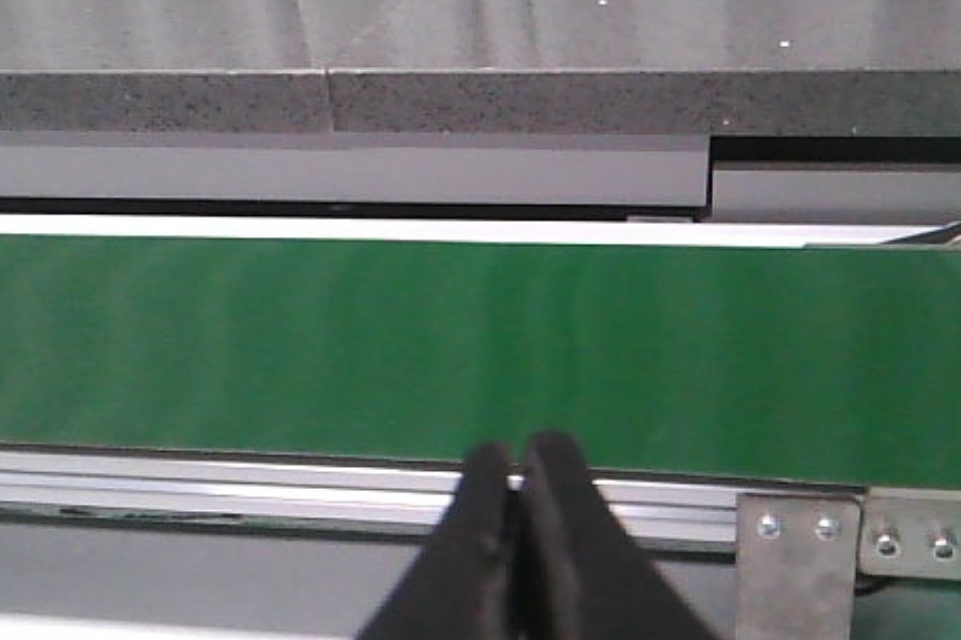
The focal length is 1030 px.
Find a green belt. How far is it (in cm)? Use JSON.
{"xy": [437, 354], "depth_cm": 36.2}
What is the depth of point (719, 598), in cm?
32.6
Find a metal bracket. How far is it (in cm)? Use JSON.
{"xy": [797, 577], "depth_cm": 29.8}
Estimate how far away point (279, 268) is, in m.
0.43
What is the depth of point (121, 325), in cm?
39.2
